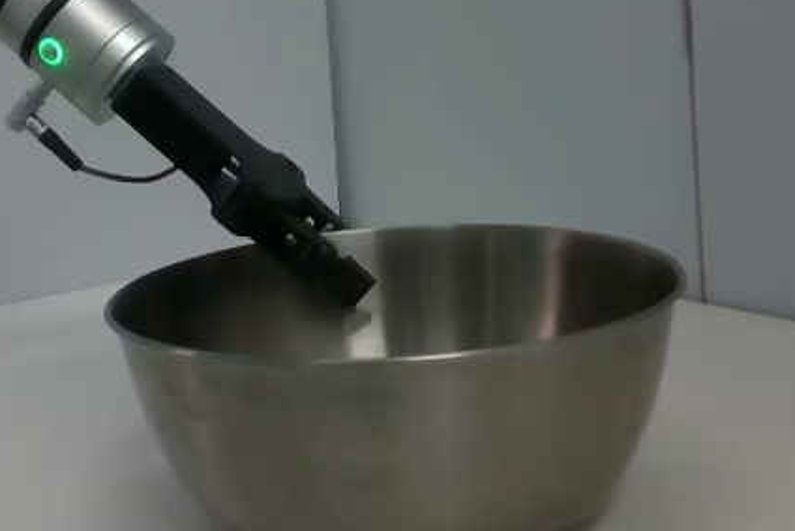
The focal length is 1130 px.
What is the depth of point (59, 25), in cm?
53.2
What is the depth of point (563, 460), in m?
0.369
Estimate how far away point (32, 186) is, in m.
0.872
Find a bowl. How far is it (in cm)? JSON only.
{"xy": [405, 411], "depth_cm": 35.0}
